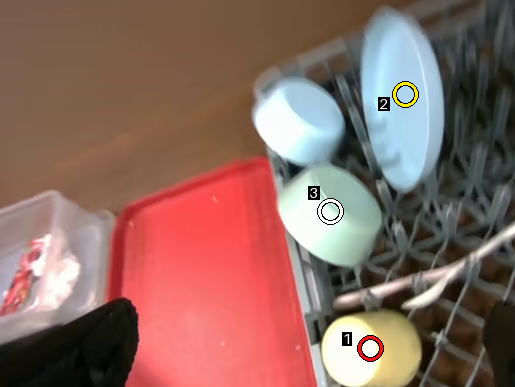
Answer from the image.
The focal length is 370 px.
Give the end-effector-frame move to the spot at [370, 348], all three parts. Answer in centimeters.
Right 5.0 centimeters, down 18.3 centimeters, forward 15.1 centimeters
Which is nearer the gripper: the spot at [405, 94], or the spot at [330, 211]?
The spot at [330, 211]
